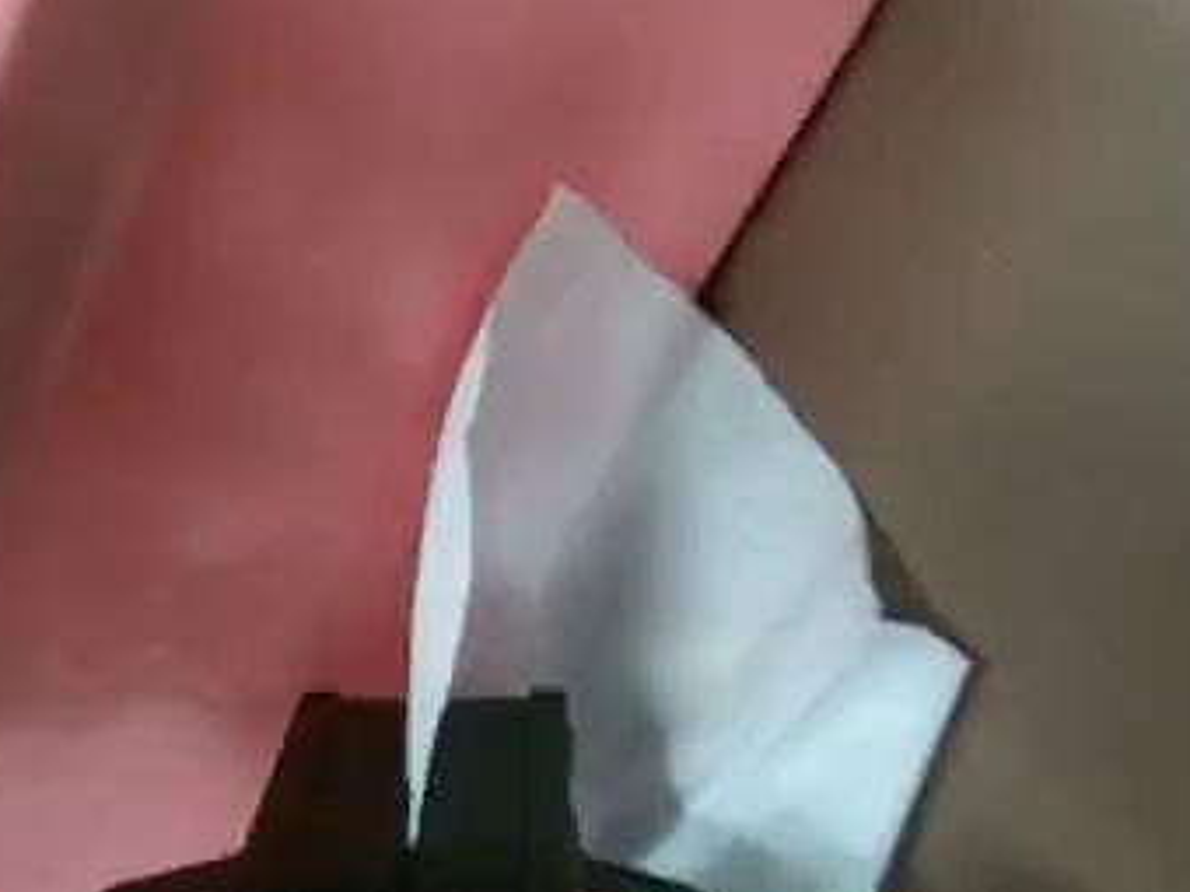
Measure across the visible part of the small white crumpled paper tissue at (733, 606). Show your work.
Actual span ≈ 6.1 cm
Opposite edges: (434, 475), (950, 702)
Span in pixels = √((950 - 434)² + (702 - 475)²) = 564 px
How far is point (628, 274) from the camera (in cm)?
15.9
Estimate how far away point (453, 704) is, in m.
0.144
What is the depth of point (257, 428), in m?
0.136
